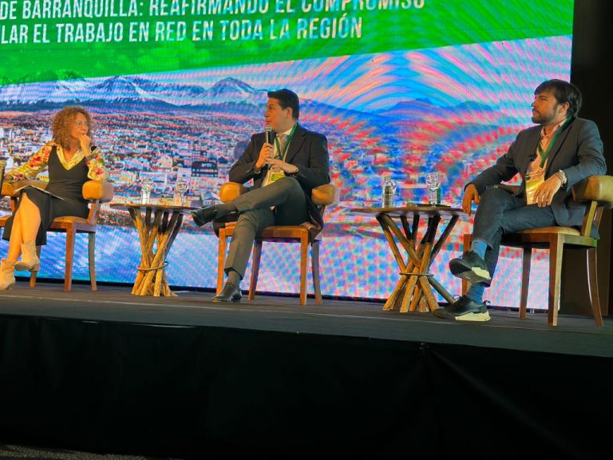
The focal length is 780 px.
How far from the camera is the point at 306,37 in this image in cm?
560

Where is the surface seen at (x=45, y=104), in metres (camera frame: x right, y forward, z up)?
(-2.07, 6.15, 0.99)

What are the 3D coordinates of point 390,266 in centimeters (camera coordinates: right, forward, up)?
(59, 544, -25)

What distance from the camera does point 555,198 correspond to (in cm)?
368

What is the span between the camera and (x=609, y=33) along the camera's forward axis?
200 inches

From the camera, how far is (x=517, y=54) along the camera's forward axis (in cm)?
524

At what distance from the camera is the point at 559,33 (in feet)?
17.0

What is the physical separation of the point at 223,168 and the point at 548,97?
2653 millimetres

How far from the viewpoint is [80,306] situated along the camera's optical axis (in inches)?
115

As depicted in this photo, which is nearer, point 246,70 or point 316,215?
point 316,215

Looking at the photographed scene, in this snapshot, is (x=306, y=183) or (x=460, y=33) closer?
(x=306, y=183)

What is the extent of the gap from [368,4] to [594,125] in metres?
2.25

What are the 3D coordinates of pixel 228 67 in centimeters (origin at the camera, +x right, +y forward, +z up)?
(-58, 579, 121)

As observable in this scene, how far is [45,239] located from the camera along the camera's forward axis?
466 cm

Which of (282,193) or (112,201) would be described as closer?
(282,193)

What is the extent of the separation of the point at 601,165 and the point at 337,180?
221 centimetres

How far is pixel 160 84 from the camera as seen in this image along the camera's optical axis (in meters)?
5.94

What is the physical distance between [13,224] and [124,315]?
244 centimetres

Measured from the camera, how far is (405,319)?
3.14m

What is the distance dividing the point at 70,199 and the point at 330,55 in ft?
6.76

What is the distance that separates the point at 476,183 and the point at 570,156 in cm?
46
